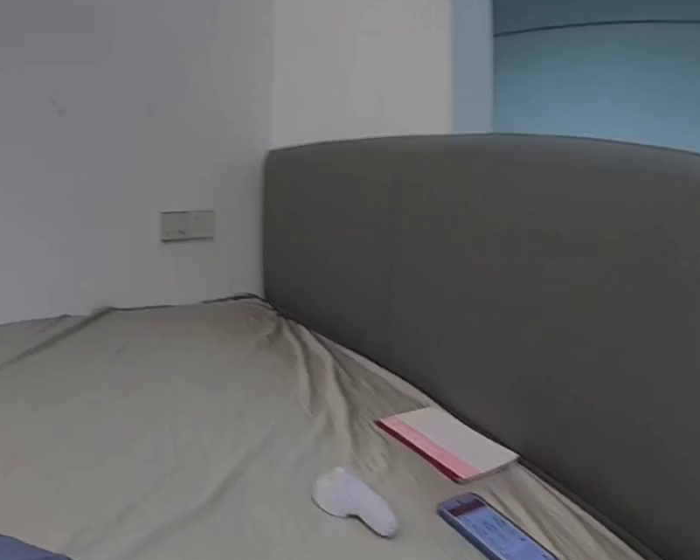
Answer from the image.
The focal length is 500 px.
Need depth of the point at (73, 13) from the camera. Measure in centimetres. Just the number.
124.2
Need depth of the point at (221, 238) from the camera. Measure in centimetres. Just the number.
160.4
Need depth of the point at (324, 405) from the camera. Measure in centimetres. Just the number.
87.2
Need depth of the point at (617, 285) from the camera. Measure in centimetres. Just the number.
61.5
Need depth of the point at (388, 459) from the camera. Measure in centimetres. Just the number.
71.0
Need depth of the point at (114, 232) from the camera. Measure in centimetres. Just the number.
141.8
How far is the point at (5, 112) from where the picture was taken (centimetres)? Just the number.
118.6
